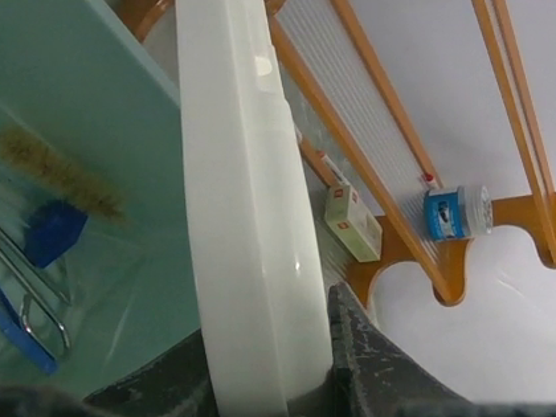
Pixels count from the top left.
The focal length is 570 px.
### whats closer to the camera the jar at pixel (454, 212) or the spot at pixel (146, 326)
spot at pixel (146, 326)

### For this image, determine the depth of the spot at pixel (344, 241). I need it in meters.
0.776

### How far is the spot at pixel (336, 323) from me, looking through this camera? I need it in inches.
4.2

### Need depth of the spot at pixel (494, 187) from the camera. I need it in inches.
33.9

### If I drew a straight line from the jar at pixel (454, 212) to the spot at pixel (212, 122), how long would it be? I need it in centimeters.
60.9

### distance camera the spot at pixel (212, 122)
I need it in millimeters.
91

